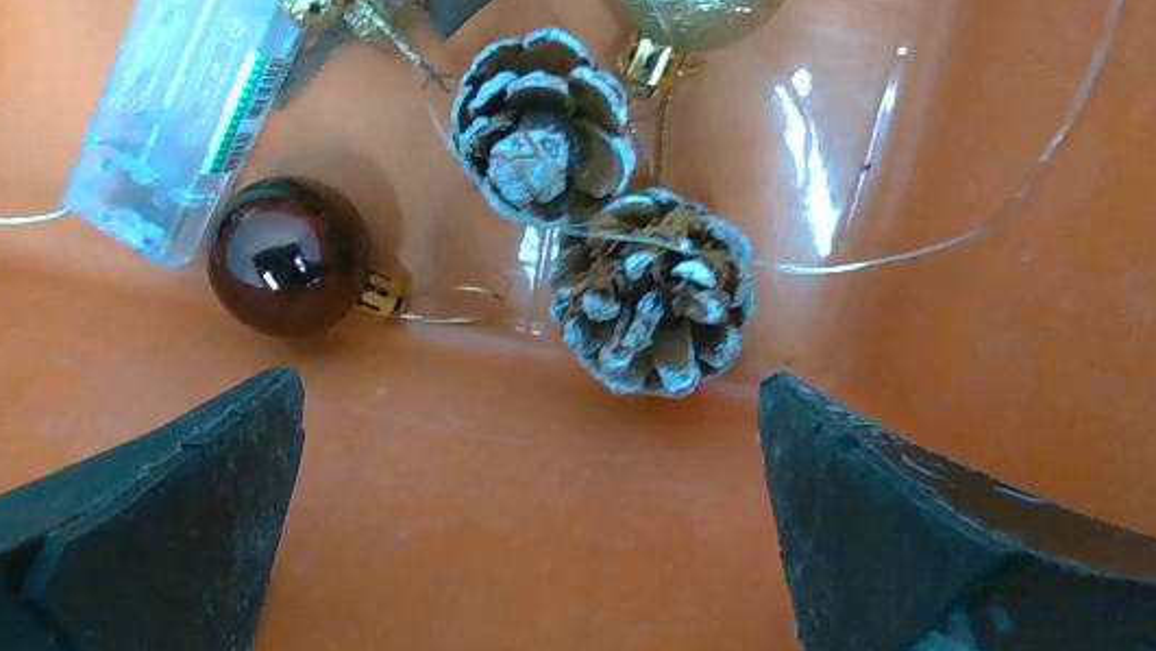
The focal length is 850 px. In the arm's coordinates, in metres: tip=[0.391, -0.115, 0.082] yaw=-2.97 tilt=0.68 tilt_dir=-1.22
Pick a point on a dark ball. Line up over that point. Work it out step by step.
Dark ball: at (288, 255)
Spot straight below the gripper: (568, 303)
Error right in the image ≈ -0.060 m
Error up in the image ≈ 0.015 m
Image right, in the arm's axes = (cos(yaw), sin(yaw)) = (cos(-2.97), sin(-2.97)) = (-0.985, -0.171)
Image up, in the arm's axes = (-sin(yaw), cos(yaw)) = (0.171, -0.985)
Move = error right * image right + error up * image up = -0.060 * (-0.985, -0.171) + 0.015 * (0.171, -0.985) = (0.062, -0.005) m
Goal = tip + move = (0.391, -0.115) + (0.062, -0.005) = (0.453, -0.120) m
Distance to move = sqrt(0.062^2 + (-0.005)^2) = 0.062 m
Lined up before moving (within 0.02 m)? 0.062 >= 0.02, so no
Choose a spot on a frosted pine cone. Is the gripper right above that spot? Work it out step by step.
Frosted pine cone: at (652, 314)
Spot straight below the gripper: (568, 303)
Error right in the image ≈ 0.022 m
Error up in the image ≈ 0.007 m
Image right, in the arm's axes = (cos(yaw), sin(yaw)) = (cos(-2.97), sin(-2.97)) = (-0.985, -0.171)
Image up, in the arm's axes = (-sin(yaw), cos(yaw)) = (0.171, -0.985)
Move = error right * image right + error up * image up = 0.022 * (-0.985, -0.171) + 0.007 * (0.171, -0.985) = (-0.020, -0.011) m
Goal = tip + move = (0.391, -0.115) + (-0.020, -0.011) = (0.371, -0.126) m
Distance to move = sqrt((-0.020)^2 + (-0.011)^2) = 0.023 m
Lined up (within 0.02 m)? 0.023 >= 0.02, so no
